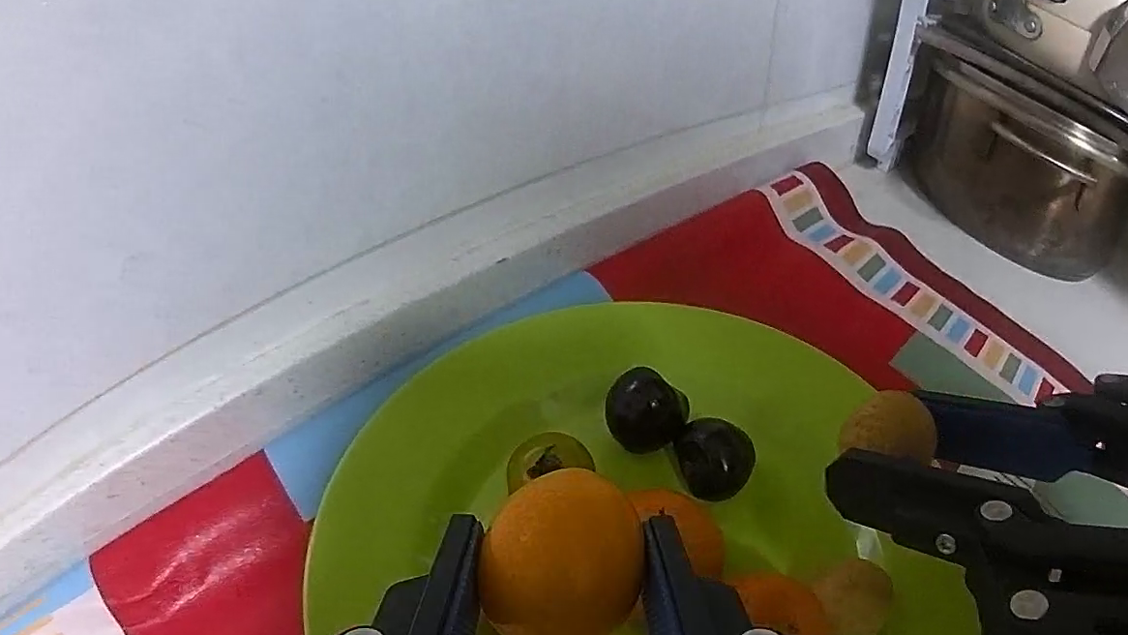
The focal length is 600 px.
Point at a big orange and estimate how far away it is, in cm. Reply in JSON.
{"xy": [559, 573], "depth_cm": 9.6}
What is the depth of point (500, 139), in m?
0.21
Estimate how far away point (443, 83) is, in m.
0.18
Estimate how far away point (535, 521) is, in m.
0.10
